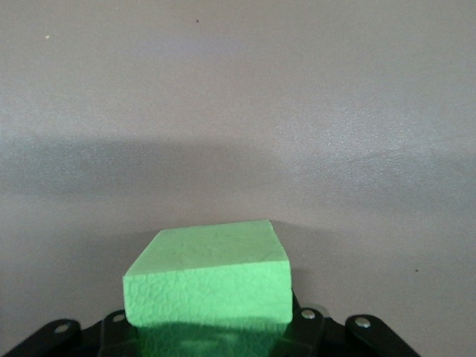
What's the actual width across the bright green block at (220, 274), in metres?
0.060 meters.

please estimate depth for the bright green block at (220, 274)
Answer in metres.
0.105 meters.

